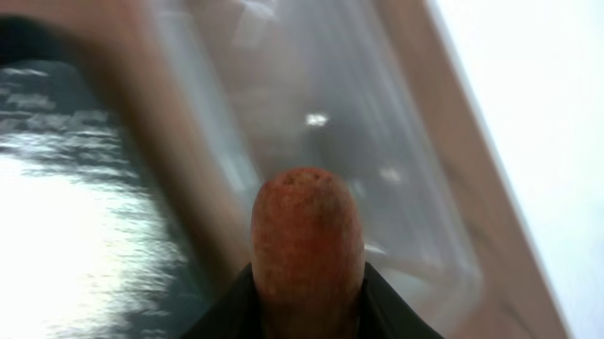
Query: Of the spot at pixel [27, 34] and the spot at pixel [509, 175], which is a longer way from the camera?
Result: the spot at pixel [509, 175]
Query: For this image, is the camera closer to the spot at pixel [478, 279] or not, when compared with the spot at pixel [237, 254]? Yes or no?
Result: no
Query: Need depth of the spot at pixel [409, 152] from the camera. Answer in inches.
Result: 14.0 inches
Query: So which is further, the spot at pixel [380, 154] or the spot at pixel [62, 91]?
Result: the spot at pixel [380, 154]
